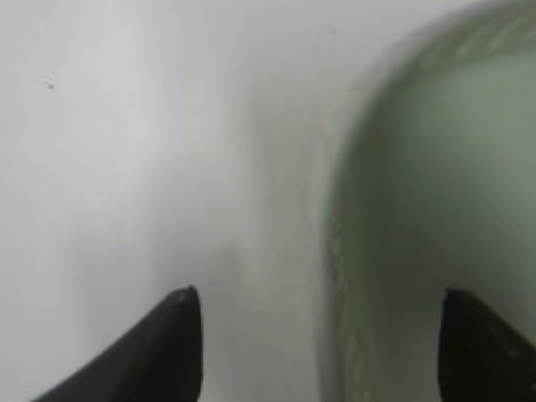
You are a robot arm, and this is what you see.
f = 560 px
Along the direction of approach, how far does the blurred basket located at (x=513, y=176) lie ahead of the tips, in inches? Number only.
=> 1.9
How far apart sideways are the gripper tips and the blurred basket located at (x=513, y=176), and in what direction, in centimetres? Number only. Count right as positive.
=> 5.5
